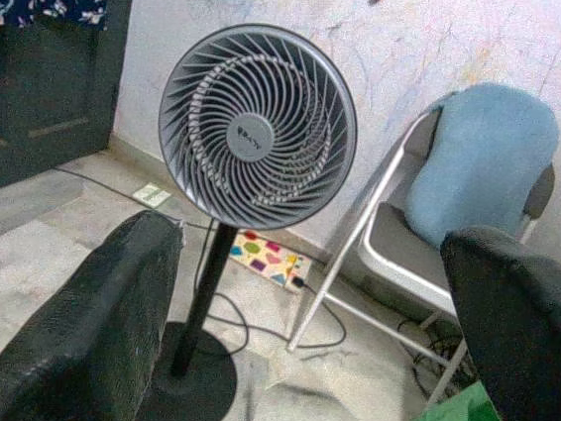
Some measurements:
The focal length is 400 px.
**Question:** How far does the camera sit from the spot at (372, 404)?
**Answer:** approx. 104.9 centimetres

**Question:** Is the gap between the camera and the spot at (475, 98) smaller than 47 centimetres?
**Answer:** no

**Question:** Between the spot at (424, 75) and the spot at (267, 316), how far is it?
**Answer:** approx. 80.6 centimetres

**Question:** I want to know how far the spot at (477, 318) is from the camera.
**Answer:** approx. 8.7 centimetres

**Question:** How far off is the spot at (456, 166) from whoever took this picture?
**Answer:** approx. 104.2 centimetres

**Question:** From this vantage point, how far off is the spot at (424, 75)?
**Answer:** approx. 112.6 centimetres

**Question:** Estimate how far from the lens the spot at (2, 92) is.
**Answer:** approx. 105.1 centimetres

